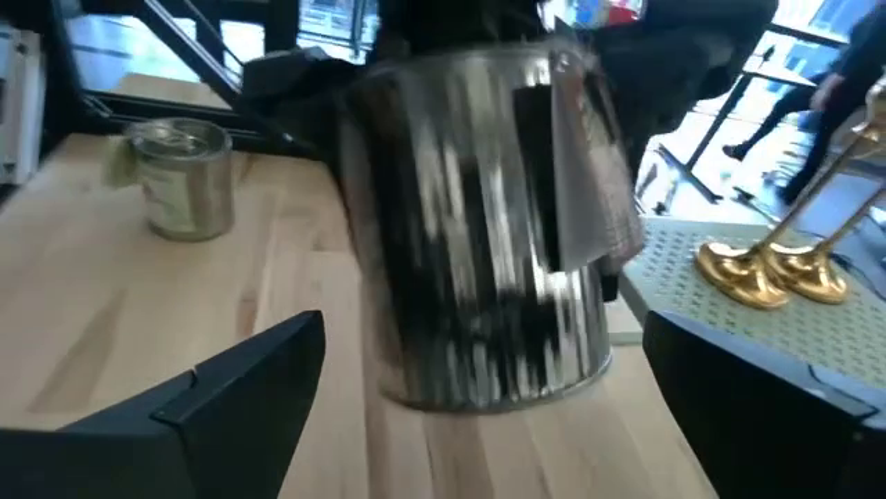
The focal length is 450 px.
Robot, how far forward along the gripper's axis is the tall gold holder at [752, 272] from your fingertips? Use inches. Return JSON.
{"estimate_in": 7.6}
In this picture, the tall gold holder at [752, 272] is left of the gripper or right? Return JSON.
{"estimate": "right"}
